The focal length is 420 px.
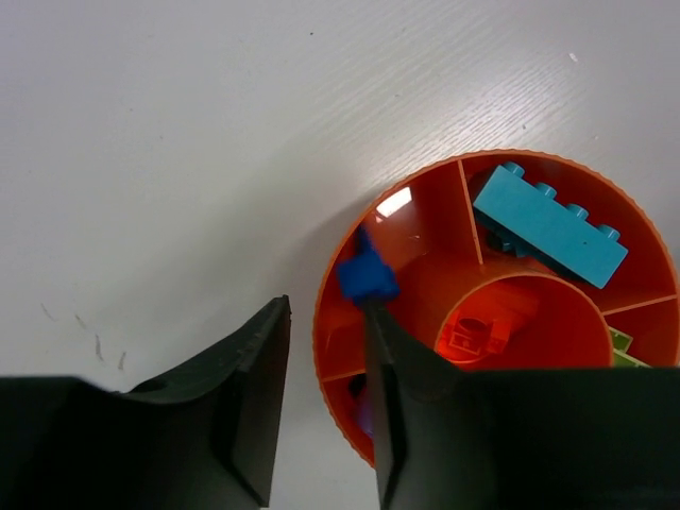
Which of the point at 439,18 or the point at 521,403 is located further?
the point at 439,18

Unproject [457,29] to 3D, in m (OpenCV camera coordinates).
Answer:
(0.066, -0.132, 0.240)

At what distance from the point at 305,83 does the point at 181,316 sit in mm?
162

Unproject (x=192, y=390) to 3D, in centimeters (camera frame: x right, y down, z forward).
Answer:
(-2.5, 2.2, 6.9)

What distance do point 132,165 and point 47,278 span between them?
92 millimetres

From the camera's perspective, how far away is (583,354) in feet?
0.503

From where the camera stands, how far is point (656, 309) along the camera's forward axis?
0.168 metres

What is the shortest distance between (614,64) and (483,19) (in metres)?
0.081

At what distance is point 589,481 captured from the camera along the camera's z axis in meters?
0.029

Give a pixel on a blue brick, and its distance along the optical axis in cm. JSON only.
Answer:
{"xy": [369, 276], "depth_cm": 17.6}

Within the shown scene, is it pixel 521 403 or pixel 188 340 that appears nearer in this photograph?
pixel 521 403

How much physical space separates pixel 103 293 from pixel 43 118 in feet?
0.367

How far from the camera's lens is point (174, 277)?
0.260 m

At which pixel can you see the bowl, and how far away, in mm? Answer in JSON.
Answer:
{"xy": [425, 218], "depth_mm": 225}

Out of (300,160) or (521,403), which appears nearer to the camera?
(521,403)

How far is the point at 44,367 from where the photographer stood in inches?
10.54

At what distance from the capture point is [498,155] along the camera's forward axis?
16.0cm

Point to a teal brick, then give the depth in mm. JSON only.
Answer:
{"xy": [547, 223], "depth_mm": 164}

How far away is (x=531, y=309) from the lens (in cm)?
18.2

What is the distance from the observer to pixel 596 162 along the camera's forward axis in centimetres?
24.8
